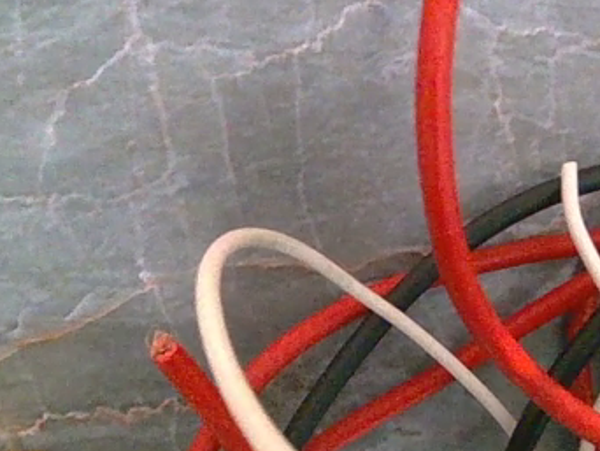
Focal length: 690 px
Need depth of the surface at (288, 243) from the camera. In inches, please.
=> 3.6 in
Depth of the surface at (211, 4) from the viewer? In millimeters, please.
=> 90 mm
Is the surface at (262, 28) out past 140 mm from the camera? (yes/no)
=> No
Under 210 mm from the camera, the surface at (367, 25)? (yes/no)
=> Yes
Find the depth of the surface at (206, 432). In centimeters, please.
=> 8.9 cm
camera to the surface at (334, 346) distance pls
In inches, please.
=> 3.7 in
